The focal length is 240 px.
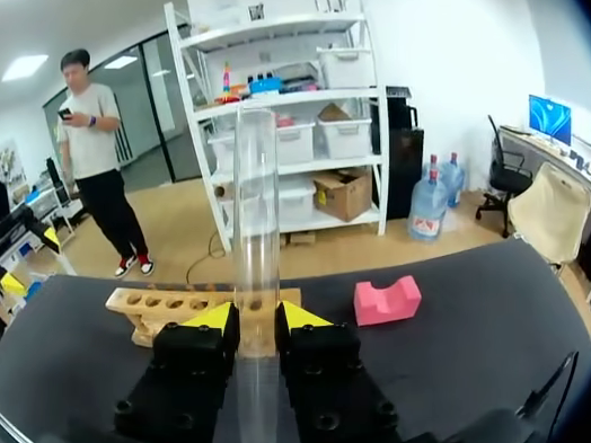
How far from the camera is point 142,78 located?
2.409 m

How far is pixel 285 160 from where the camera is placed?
4.548ft

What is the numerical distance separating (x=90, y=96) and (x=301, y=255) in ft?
5.672

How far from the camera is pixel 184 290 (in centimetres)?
26.3

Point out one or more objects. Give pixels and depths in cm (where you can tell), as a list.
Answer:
- wooden rack (161,301): 22.6 cm
- pink foam block (387,299): 28.0 cm
- clear glass test tube (256,214)

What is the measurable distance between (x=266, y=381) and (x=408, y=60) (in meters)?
2.125

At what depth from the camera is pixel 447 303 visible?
0.277 metres

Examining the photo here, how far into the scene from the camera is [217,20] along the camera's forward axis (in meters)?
0.963

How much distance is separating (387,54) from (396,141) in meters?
0.741

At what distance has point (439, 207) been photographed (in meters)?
1.376

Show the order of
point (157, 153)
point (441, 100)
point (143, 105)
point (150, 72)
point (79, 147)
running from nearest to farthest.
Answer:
point (79, 147) → point (441, 100) → point (150, 72) → point (143, 105) → point (157, 153)

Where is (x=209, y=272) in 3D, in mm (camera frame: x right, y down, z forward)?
(-589, 355, 1547)

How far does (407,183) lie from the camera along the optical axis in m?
1.638

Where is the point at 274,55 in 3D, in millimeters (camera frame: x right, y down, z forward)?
(-113, -1207, 1429)

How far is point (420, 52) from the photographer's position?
4.502 feet

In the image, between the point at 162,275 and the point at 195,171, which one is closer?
the point at 162,275

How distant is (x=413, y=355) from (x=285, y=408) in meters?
0.156

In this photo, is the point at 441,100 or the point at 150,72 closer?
the point at 441,100
